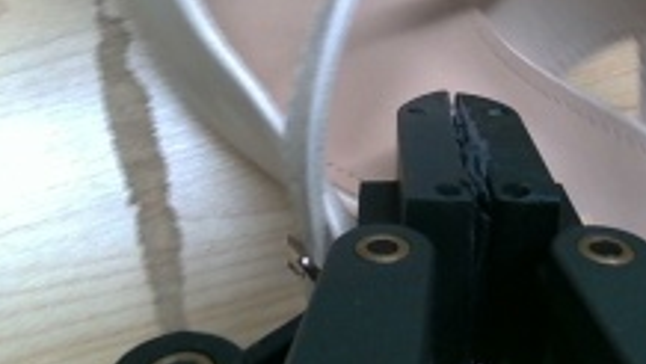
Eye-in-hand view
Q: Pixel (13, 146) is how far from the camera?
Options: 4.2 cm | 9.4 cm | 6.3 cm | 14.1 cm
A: 14.1 cm
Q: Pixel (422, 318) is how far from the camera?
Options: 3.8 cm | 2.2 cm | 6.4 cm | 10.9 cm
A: 6.4 cm
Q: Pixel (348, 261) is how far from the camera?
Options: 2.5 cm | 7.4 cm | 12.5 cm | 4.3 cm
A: 7.4 cm
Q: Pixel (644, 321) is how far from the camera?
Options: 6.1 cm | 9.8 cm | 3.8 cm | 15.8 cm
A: 6.1 cm
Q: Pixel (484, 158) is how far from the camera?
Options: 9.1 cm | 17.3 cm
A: 9.1 cm
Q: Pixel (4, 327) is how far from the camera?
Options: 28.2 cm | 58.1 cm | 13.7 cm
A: 13.7 cm
